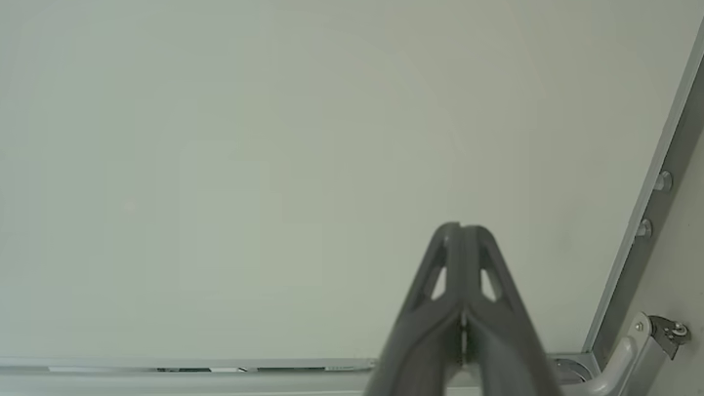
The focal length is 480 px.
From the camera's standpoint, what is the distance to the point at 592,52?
59.3 centimetres

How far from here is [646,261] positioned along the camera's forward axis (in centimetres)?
79.9

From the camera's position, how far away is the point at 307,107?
663 mm

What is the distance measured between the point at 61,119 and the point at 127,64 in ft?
0.401

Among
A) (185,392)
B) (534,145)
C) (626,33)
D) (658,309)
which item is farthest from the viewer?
(185,392)

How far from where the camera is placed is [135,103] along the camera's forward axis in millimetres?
668

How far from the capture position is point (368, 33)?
0.609 meters

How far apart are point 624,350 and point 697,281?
165mm

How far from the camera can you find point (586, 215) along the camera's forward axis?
73.1cm

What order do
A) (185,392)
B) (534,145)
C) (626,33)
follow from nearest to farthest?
(626,33) < (534,145) < (185,392)

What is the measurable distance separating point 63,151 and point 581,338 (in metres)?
0.917

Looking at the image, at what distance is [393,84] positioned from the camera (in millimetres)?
641

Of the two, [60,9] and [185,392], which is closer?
[60,9]

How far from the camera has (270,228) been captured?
0.768m

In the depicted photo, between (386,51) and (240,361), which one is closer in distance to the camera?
(386,51)

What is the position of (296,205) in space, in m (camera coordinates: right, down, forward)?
(-0.079, 0.011, 0.745)

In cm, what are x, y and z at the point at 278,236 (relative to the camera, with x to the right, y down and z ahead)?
(-10.9, 6.0, 77.5)

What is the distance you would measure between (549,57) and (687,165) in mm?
323

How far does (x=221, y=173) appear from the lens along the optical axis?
719 millimetres

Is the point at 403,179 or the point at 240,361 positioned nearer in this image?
the point at 403,179

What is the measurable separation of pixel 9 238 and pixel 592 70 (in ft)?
2.853

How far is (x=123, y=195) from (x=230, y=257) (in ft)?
0.563

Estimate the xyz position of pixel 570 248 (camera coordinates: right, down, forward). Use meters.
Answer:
(0.372, 0.087, 0.768)
